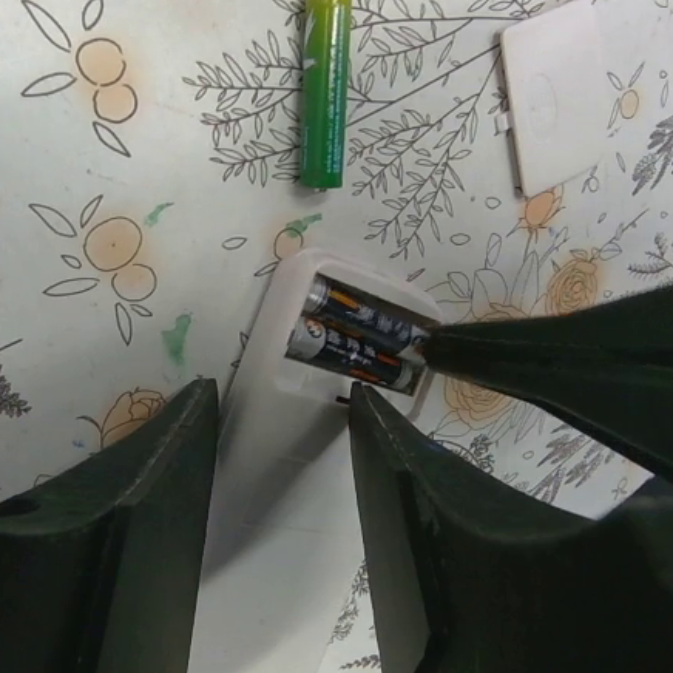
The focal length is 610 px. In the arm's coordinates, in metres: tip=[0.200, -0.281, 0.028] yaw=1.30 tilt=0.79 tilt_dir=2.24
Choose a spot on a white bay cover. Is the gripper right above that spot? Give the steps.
White bay cover: pixel (556, 93)
Going straight down, the gripper lands at: (283, 395)
Gap right in the image: about 0.092 m
Gap up in the image: about 0.075 m
Image right, in the arm's axes = (cos(yaw), sin(yaw)) = (cos(1.30), sin(1.30)) = (0.267, 0.964)
Image up, in the arm's axes = (-sin(yaw), cos(yaw)) = (-0.964, 0.267)
Move = gap right * image right + gap up * image up = 0.092 * (0.267, 0.964) + 0.075 * (-0.964, 0.267) = (-0.048, 0.109) m
New position = tip + move = (0.200, -0.281) + (-0.048, 0.109) = (0.152, -0.172) m
Distance to move = sqrt((-0.048)^2 + 0.109^2) = 0.119 m
Lined up (within 0.02 m)? 0.119 >= 0.02, so no
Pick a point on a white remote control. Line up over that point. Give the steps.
White remote control: pixel (272, 503)
Going straight down, the gripper lands at: (283, 395)
Gap right in the image: about -0.005 m
Gap up in the image: about -0.026 m
Image right, in the arm's axes = (cos(yaw), sin(yaw)) = (cos(1.30), sin(1.30)) = (0.267, 0.964)
Image up, in the arm's axes = (-sin(yaw), cos(yaw)) = (-0.964, 0.267)
Move = gap right * image right + gap up * image up = -0.005 * (0.267, 0.964) + (-0.026) * (-0.964, 0.267) = (0.024, -0.012) m
New position = tip + move = (0.200, -0.281) + (0.024, -0.012) = (0.224, -0.293) m
Distance to move = sqrt(0.024^2 + (-0.012)^2) = 0.027 m
Lined up before the move (within 0.02 m)? 0.027 >= 0.02, so no
